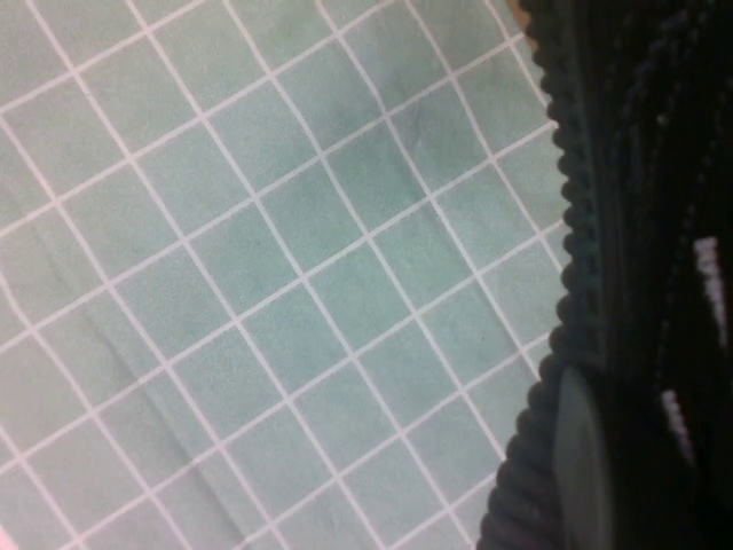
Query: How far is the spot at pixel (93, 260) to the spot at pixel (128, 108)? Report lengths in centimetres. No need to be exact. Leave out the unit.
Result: 8
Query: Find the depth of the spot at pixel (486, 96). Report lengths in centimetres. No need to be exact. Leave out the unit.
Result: 37
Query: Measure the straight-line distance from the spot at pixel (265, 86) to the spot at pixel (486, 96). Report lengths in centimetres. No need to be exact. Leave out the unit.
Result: 12
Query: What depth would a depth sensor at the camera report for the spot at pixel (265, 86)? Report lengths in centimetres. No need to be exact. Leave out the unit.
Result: 36
